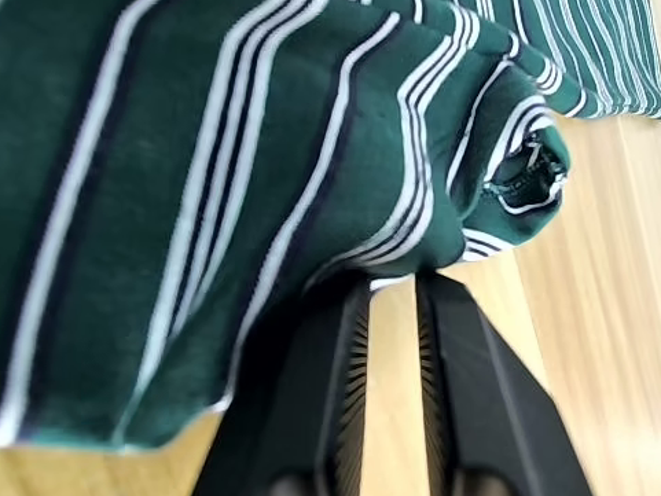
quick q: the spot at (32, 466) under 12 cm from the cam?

Yes

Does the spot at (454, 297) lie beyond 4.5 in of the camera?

No

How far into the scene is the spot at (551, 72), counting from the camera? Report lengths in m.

0.164 m

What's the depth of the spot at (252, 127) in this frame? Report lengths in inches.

3.1 in

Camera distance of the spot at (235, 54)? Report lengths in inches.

3.2 in

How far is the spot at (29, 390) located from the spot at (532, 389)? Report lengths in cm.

7.7 cm

